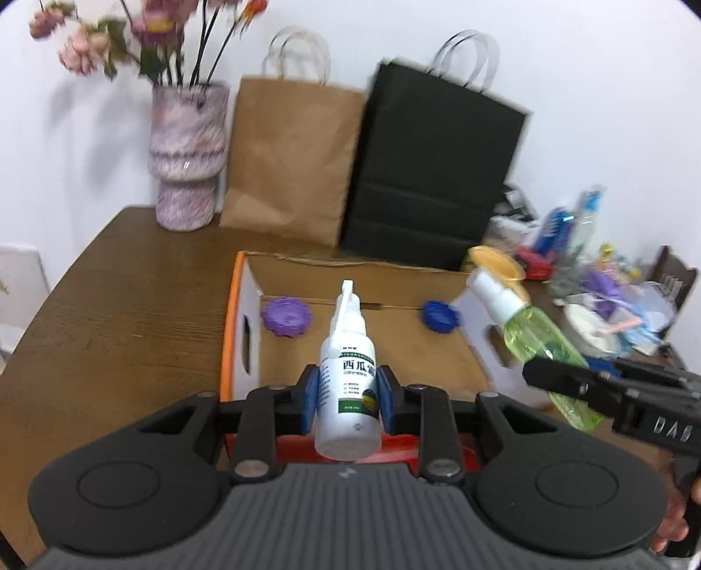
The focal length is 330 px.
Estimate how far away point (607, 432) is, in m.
0.34
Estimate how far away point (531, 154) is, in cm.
57.5
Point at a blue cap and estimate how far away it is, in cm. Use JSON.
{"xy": [439, 315], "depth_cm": 43.2}
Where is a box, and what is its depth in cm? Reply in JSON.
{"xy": [393, 293], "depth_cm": 43.9}
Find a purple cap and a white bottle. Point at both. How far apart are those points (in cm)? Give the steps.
Purple cap: at (285, 315), depth ≈ 36.1 cm
White bottle: at (346, 428), depth ≈ 11.6 cm
Gap across the image ≈ 7.4 cm
Depth gap = 36.1 - 11.6 = 24.5 cm
Straight-line distance = √(gap across the image² + depth gap²) = √(7.4² + 24.5²) = 25.6 cm
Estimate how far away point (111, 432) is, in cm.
21.5
